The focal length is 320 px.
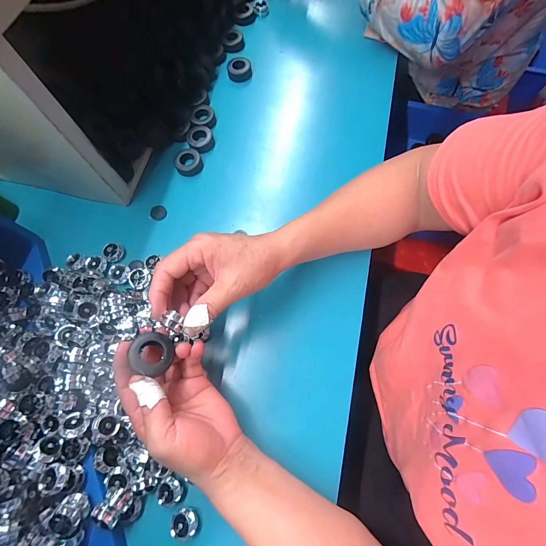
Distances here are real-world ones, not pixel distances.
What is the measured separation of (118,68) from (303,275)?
0.399 meters

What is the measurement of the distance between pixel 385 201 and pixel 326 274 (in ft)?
0.346

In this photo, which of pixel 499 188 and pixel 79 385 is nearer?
pixel 499 188

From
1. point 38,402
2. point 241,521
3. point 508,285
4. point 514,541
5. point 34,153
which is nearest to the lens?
point 514,541

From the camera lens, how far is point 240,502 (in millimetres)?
260

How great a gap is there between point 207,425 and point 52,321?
220mm

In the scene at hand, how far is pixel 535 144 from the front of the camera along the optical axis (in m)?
0.234

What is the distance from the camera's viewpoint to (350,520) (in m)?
0.285

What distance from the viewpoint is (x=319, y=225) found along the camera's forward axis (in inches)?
12.30

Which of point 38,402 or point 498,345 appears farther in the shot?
point 38,402

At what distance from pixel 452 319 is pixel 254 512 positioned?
0.228 m

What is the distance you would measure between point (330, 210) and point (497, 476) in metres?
0.247

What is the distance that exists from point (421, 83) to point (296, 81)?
1.146 feet

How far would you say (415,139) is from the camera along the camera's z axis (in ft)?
2.588

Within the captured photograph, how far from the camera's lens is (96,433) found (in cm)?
30.5

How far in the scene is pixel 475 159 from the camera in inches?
10.92

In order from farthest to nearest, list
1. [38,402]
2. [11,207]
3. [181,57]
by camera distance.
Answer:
[181,57] > [11,207] > [38,402]

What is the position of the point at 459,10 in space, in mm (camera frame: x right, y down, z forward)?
(244, -343, 412)

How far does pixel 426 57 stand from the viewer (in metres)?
0.475

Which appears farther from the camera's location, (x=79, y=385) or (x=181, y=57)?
(x=181, y=57)

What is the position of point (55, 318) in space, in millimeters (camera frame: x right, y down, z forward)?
(-247, 52, 358)

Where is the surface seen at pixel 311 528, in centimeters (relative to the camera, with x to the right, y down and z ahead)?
(3.2, 21.2, 26.1)

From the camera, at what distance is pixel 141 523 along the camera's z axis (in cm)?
30.3
